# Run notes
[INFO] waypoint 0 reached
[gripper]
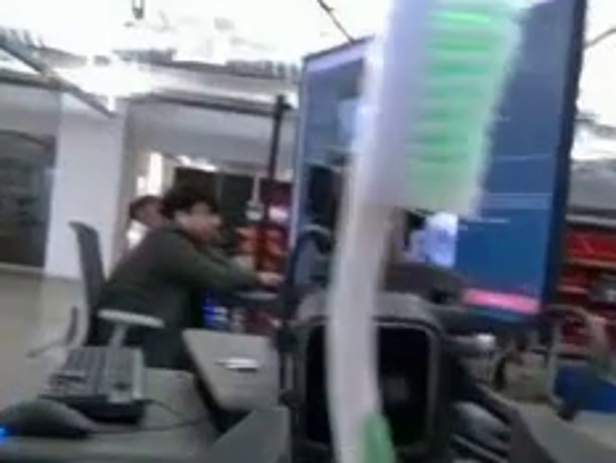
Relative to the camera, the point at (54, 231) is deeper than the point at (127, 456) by 4.04m.
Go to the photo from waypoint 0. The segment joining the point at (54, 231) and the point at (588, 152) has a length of 3.19m.
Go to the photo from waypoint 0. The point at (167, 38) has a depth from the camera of 5.00m.
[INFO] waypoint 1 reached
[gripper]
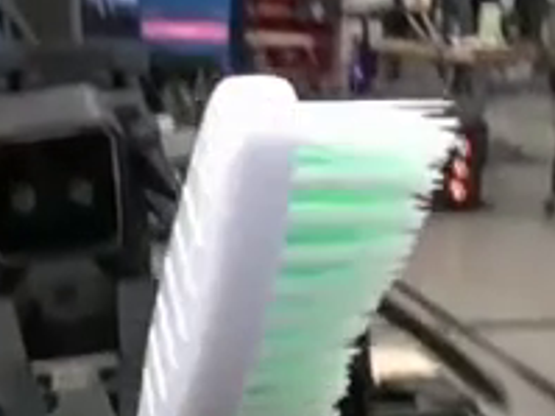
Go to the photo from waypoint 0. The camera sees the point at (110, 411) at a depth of 1.14m.
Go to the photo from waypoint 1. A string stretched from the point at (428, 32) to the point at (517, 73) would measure 0.55m.
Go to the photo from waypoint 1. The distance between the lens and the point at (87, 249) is 0.29m.
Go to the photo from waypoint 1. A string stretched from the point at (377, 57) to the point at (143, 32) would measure 4.47m.
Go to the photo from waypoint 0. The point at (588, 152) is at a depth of 5.12m.
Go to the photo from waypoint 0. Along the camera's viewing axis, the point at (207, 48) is 5.01m out.
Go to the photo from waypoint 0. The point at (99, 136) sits 5.06m from the camera.
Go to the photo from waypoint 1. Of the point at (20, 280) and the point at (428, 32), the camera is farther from the point at (428, 32).
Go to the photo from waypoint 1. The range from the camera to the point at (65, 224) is 0.28m.
